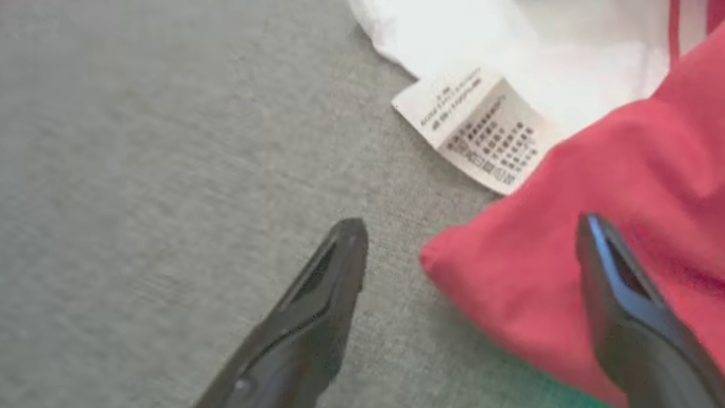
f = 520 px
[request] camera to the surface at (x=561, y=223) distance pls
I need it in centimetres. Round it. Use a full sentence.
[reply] Seen from the camera, the surface at (x=561, y=223) lies at a depth of 11 centimetres.
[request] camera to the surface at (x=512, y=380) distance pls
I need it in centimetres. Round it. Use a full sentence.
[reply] Seen from the camera, the surface at (x=512, y=380) lies at a depth of 10 centimetres.
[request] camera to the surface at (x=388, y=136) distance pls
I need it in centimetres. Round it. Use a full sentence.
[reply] Seen from the camera, the surface at (x=388, y=136) lies at a depth of 15 centimetres.
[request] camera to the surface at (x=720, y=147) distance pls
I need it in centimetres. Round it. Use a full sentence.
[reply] Seen from the camera, the surface at (x=720, y=147) lies at a depth of 9 centimetres.
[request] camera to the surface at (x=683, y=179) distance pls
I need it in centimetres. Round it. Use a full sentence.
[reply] Seen from the camera, the surface at (x=683, y=179) lies at a depth of 10 centimetres.
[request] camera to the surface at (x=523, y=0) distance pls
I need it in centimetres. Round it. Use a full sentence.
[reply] Seen from the camera, the surface at (x=523, y=0) lies at a depth of 18 centimetres.
